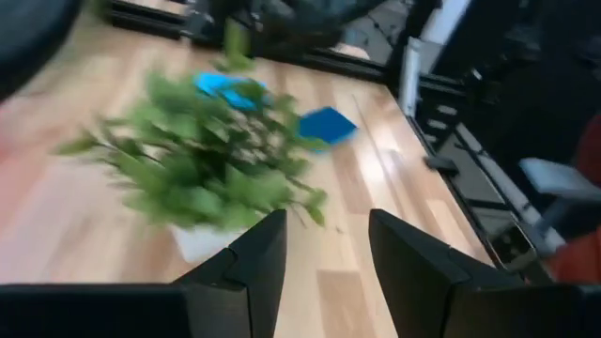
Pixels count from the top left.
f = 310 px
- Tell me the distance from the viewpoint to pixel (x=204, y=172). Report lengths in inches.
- 7.7 in
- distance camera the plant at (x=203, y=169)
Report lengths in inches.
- 7.7 in
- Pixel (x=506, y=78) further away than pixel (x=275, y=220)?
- Yes
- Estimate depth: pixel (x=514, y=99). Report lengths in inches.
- 83.7 in
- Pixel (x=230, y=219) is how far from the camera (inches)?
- 7.2 in
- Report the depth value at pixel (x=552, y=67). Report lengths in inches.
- 74.2 in
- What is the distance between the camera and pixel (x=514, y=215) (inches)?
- 73.1 in
